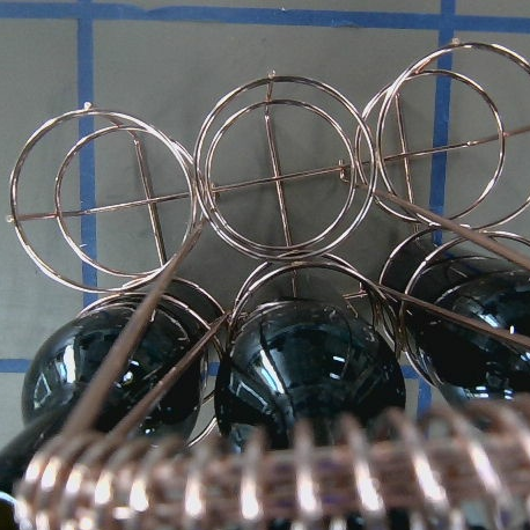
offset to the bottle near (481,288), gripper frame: 73 mm to the right / 48 mm up / 68 mm forward
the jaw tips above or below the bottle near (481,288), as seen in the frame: below
